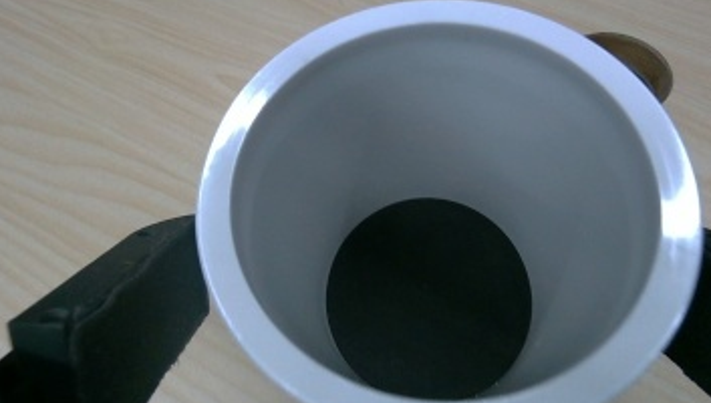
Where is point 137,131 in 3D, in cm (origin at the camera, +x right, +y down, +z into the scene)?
(-10.4, -3.4, 21.5)

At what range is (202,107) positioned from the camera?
0.712 feet

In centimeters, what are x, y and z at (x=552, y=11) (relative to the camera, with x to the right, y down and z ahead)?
(10.1, -9.7, 21.7)

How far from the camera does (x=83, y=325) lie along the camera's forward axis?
5.7 centimetres

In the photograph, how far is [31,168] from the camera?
214 mm

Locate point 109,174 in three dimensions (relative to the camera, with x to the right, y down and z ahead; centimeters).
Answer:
(-11.3, -1.3, 20.6)

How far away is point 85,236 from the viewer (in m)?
0.193

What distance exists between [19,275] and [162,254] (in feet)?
0.527

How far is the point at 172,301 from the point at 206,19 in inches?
8.38

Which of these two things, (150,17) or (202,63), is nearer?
(202,63)

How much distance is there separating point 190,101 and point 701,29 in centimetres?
25.1

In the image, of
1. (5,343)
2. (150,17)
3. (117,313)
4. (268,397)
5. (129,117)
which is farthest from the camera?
(150,17)

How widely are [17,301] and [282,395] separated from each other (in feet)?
0.390

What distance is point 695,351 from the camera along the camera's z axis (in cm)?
7.1

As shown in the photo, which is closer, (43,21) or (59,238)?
(59,238)

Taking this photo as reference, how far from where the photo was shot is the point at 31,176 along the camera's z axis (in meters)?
0.212

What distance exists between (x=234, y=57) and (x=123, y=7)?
0.285 ft

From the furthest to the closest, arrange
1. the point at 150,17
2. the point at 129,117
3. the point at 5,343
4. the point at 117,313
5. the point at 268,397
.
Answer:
the point at 150,17
the point at 129,117
the point at 5,343
the point at 268,397
the point at 117,313

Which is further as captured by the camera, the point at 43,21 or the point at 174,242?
the point at 43,21

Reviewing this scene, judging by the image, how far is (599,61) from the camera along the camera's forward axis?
0.074 metres

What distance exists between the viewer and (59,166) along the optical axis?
0.212 meters

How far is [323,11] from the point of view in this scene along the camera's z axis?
0.237 m

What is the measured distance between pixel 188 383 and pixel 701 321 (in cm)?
15.5
